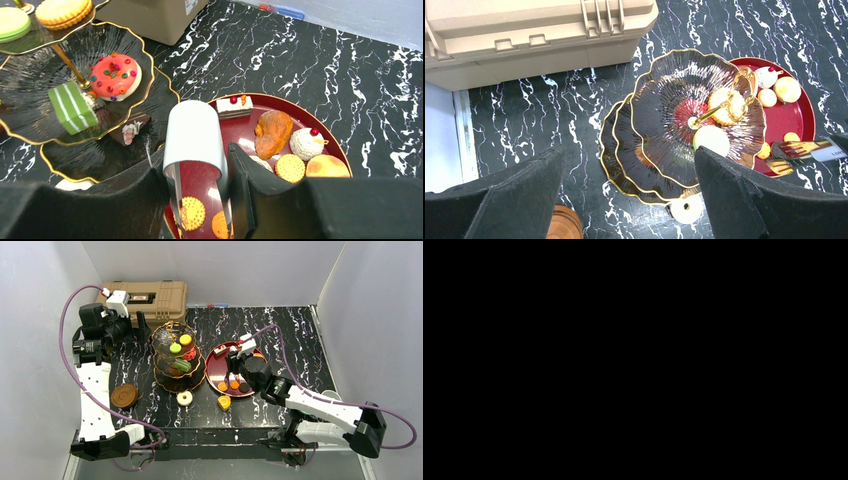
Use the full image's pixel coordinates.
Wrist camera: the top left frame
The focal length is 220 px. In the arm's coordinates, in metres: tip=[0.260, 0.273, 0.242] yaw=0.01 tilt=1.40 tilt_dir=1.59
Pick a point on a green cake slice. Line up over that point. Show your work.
Green cake slice: pixel (72, 106)
Going straight down, the gripper lands at: (200, 147)
Gap right in the image ≈ -0.160 m
Gap up in the image ≈ 0.087 m
Image right, in the arm's axes = (cos(yaw), sin(yaw)) = (cos(0.01), sin(0.01)) = (1.000, 0.010)
Image up, in the arm's axes = (-sin(yaw), cos(yaw)) = (-0.010, 1.000)
Move = gap right × image right + gap up × image up = -0.160 × (1.000, 0.010) + 0.087 × (-0.010, 1.000) = (-0.161, 0.085) m
New position = tip + move = (0.260, 0.273) + (-0.161, 0.085) = (0.099, 0.358) m
Distance to move = √((-0.161)² + 0.085²) = 0.182 m
Lined up before moving (within 0.02 m)? 0.182 ≥ 0.02, so no
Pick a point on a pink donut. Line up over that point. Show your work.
Pink donut: pixel (115, 75)
Going straight down, the gripper lands at: (200, 147)
Gap right in the image ≈ -0.118 m
Gap up in the image ≈ 0.132 m
Image right, in the arm's axes = (cos(yaw), sin(yaw)) = (cos(0.01), sin(0.01)) = (1.000, 0.010)
Image up, in the arm's axes = (-sin(yaw), cos(yaw)) = (-0.010, 1.000)
Move = gap right × image right + gap up × image up = -0.118 × (1.000, 0.010) + 0.132 × (-0.010, 1.000) = (-0.119, 0.131) m
New position = tip + move = (0.260, 0.273) + (-0.119, 0.131) = (0.141, 0.404) m
Distance to move = √((-0.119)² + 0.131²) = 0.177 m
Lined up before moving (within 0.02 m)? 0.177 ≥ 0.02, so no
